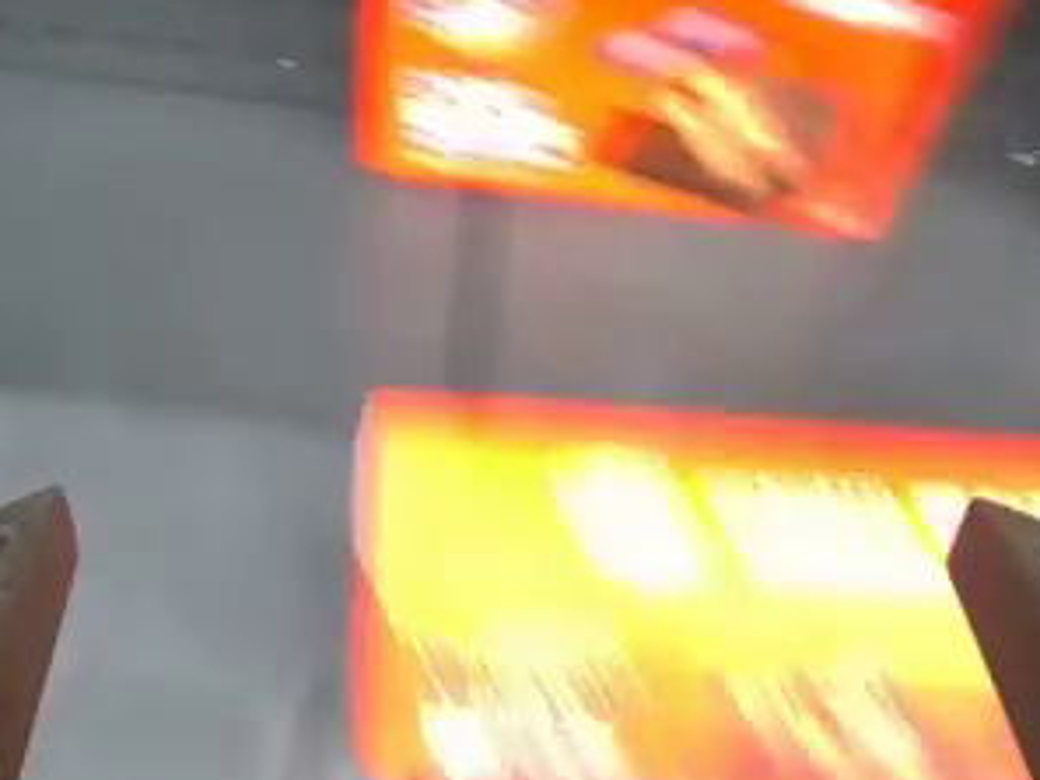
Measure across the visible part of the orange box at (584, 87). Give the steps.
Actual size ≈ 22.8 cm
Endpoints: (358, 87), (961, 87)
Apparent size = 961 - 358 = 603 px
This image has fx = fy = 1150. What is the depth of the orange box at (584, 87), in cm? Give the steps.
Distance = focal length · actual size / apparent size = 1150 · 22.8 / 603 = 43.5 cm
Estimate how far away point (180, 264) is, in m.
0.415
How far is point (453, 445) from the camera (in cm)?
25.4
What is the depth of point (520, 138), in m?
0.430
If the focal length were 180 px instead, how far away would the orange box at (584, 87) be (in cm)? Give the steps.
Distance = focal length · actual size / apparent size = 180 · 22.8 / 603 = 6.8 cm
